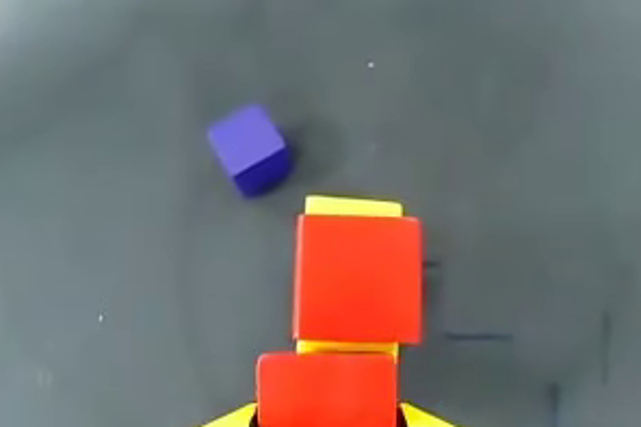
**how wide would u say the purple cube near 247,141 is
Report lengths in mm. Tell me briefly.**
The real-world width of the purple cube near 247,141 is close to 31 millimetres.

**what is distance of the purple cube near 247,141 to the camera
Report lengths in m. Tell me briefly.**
In camera coordinates, the purple cube near 247,141 has a depth of 0.211 metres.

